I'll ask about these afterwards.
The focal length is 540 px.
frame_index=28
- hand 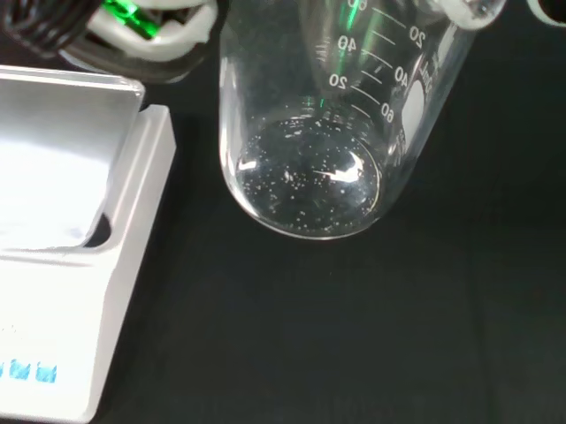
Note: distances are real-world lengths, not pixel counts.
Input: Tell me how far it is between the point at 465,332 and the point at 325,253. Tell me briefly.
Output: Just about 11.1 cm.
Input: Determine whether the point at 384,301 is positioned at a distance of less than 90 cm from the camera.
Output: Yes.
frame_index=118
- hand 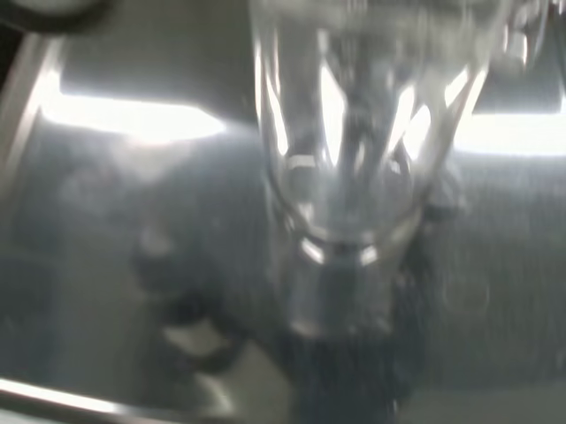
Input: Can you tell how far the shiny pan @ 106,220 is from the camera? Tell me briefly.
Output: 15.6 cm, roughly.
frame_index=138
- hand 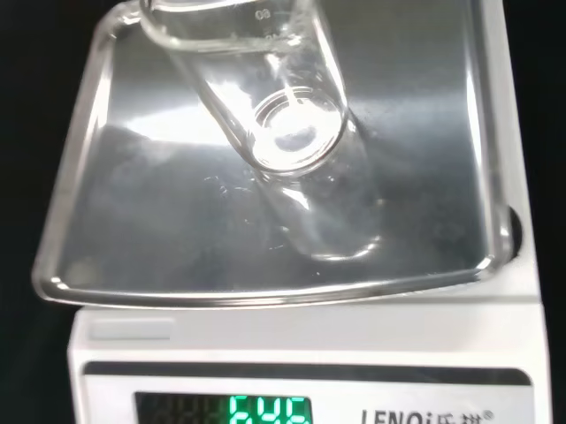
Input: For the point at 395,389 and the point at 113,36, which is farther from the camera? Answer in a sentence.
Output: That would be the point at 113,36.
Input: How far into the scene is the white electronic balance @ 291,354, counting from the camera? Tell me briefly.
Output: 19.1 cm or so.
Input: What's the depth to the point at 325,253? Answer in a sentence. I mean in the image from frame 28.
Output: Its depth is about 40.4 cm.
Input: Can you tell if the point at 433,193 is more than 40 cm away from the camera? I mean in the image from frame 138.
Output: No.
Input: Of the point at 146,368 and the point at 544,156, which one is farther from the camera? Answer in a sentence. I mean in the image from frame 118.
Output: The point at 544,156, it's more distant.
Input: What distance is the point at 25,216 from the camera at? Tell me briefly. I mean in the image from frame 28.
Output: Maybe 34.8 cm.
